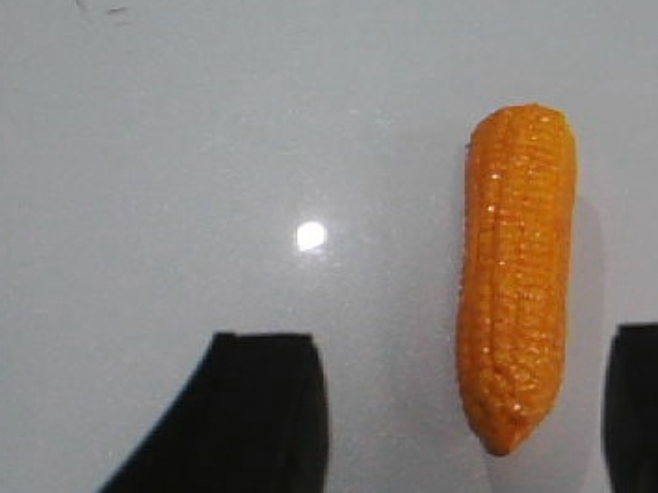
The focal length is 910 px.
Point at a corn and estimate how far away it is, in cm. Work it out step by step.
Pixel: (521, 164)
Opposite edges: (505, 453), (524, 106)
Size in pixels = √((524 − 505)² + (453 − 106)²) = 348 px
True size ≈ 13.3 cm
Depth = focal length × true size / size in pixels = 910 × 13.3 / 348 = 34.8 cm
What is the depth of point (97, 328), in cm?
36.5
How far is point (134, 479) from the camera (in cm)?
8.6
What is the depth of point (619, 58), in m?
0.432
